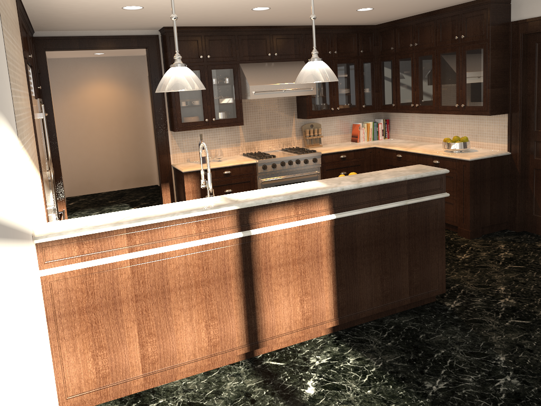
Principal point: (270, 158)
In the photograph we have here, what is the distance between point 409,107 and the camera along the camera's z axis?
20.6 feet

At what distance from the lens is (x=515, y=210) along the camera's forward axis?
5294 mm

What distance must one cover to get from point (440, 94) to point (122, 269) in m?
4.47

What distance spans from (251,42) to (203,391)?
14.1ft

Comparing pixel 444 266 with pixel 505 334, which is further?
pixel 444 266

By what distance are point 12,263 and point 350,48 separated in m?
5.70

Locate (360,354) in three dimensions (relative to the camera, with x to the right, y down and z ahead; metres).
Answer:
(0.60, 1.30, 3.10)

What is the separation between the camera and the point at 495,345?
122 inches

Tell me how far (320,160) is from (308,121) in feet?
2.74

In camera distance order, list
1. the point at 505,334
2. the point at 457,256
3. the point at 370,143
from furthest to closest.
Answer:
1. the point at 370,143
2. the point at 457,256
3. the point at 505,334

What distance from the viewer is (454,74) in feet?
18.1

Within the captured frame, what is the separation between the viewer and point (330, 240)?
322cm

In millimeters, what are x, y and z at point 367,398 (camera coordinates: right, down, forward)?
(557, 1372, 2668)

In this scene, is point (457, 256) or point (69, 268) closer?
point (69, 268)

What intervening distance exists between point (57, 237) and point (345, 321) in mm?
2022

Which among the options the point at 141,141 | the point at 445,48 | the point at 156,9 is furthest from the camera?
the point at 141,141

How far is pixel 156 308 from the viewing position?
2780 millimetres

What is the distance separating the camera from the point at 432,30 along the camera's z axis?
5.72 metres

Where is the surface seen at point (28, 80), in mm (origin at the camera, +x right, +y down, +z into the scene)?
(-1807, -585, 3487)

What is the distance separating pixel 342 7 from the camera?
4952 millimetres

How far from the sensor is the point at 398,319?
353 centimetres

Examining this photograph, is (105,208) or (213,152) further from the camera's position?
(105,208)

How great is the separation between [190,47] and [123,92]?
3877 mm
